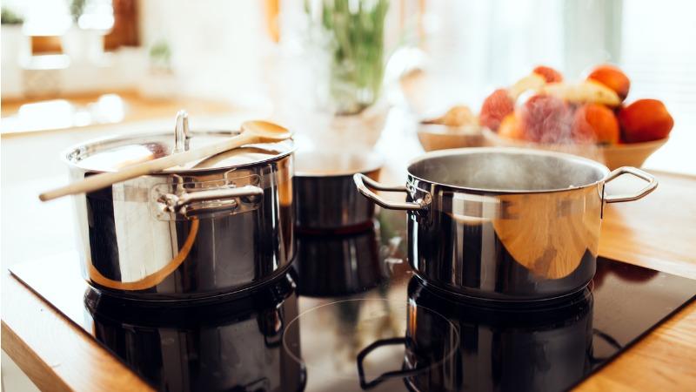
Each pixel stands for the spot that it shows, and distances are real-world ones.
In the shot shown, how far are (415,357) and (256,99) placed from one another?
240 centimetres

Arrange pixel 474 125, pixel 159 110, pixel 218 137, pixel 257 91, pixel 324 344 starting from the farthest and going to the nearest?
1. pixel 257 91
2. pixel 159 110
3. pixel 474 125
4. pixel 218 137
5. pixel 324 344

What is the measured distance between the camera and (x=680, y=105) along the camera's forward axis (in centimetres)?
213

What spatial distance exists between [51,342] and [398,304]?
0.32 m

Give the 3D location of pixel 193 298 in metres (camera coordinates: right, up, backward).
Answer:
(-0.15, -0.10, -0.58)

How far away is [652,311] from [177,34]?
277 cm

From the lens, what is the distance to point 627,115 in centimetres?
92

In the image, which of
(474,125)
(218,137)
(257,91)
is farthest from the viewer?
(257,91)

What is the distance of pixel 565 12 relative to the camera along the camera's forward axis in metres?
2.21

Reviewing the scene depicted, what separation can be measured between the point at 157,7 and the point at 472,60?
1.55m

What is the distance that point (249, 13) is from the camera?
2.80 m

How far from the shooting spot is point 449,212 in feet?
1.85

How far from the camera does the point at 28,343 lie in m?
0.53

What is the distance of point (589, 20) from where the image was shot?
2.17 m

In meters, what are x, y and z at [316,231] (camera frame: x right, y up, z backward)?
(-0.04, -0.05, -0.84)

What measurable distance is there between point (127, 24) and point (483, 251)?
9.40 feet

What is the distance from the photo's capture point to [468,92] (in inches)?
99.5

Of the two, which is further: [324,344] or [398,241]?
[398,241]

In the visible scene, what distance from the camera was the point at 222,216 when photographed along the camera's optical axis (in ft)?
1.84

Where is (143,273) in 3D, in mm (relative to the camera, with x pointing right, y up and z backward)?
(-191, -73, -563)

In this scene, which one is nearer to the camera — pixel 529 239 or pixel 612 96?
pixel 529 239

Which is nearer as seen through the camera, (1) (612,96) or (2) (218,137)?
(2) (218,137)

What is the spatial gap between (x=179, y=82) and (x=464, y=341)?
2.57 m
